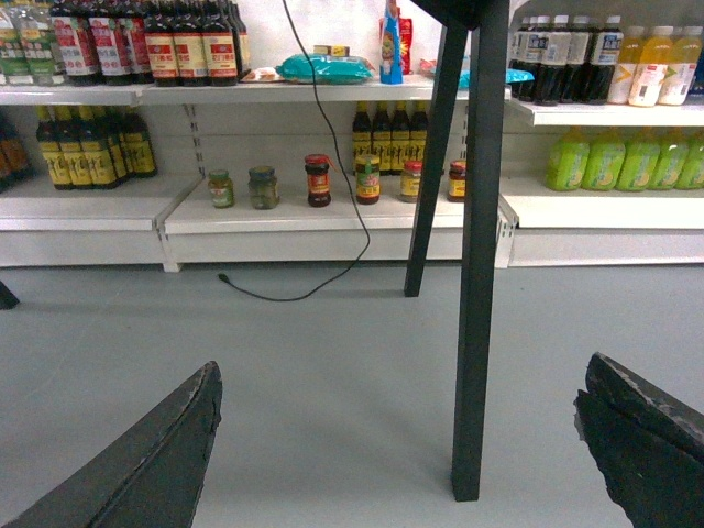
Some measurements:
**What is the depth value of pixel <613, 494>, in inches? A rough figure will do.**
3 in

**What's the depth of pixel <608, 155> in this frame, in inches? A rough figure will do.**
51 in

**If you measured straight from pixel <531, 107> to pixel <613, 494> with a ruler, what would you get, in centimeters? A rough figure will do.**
125 cm

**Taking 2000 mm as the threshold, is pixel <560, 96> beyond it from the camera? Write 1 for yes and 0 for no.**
0

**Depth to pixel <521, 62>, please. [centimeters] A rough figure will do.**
124 cm

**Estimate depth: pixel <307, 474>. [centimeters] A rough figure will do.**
73 cm

